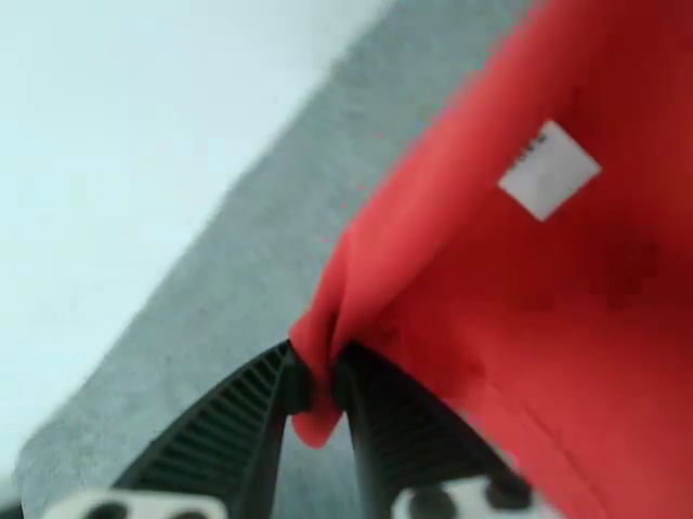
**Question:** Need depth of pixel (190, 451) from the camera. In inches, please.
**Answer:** 3.4 inches

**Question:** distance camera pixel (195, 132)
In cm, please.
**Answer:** 33.9 centimeters

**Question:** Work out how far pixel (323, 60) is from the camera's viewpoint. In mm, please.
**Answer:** 330 millimeters

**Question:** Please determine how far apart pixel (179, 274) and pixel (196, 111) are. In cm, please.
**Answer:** 12.6 centimeters

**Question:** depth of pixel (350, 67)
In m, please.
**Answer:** 0.315 meters

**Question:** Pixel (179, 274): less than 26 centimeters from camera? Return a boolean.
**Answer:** false

